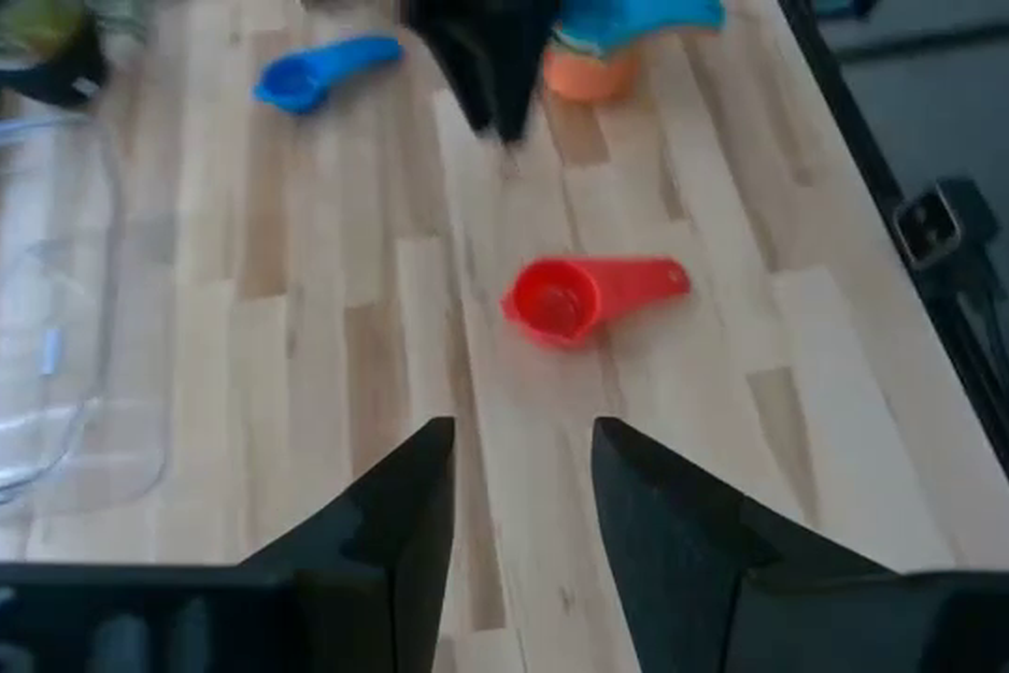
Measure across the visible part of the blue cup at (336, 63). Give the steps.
Real size ≈ 12.7 cm
Edge pixels: (261, 101), (388, 38)
Size in pixels = sqrt((388 - 261)^2 + (101 - 38)^2) = 142 px
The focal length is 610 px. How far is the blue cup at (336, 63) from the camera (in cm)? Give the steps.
Distance = focal length * real size / size in pixels = 610 * 12.7 / 142 = 54.6 cm
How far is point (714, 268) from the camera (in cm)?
44.1
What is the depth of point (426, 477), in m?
0.08
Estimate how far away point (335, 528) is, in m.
0.07
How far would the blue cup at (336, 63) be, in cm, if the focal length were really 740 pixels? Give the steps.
Distance = focal length * real size / size in pixels = 740 * 12.7 / 142 = 66.2 cm
